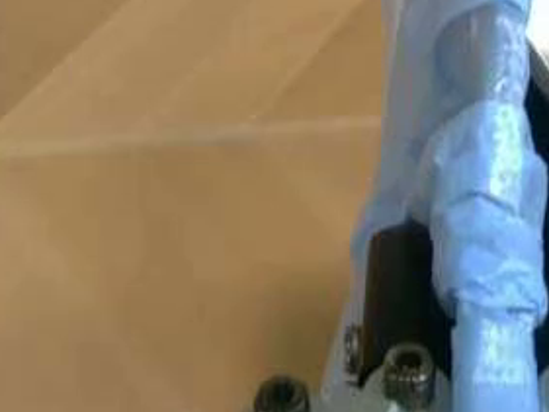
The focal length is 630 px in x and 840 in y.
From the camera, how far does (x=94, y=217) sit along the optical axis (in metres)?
0.505

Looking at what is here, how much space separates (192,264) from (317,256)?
0.090 metres

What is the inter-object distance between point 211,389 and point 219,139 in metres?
0.152

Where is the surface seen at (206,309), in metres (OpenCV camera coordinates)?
(-0.046, 0.055, 0.466)

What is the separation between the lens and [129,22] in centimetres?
57.0

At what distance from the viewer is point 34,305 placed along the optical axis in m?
0.481

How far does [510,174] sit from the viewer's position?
0.095 meters

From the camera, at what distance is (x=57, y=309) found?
0.478 meters

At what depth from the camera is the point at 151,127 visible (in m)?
0.528

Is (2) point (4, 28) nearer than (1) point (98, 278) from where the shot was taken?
No

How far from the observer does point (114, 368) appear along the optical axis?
0.456 metres

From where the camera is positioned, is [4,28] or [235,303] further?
[4,28]

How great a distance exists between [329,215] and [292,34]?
0.444 ft

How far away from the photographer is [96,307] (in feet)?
1.562

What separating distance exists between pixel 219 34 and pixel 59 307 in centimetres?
20.6

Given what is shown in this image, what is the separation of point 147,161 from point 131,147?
0.016 meters

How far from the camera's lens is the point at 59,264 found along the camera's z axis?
0.492 m

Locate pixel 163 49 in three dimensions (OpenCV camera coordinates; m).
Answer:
(-0.089, -0.097, 0.556)

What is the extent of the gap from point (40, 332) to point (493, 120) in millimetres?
428

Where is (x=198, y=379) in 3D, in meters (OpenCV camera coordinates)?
(-0.049, 0.088, 0.445)

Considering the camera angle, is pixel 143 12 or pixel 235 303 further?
pixel 143 12
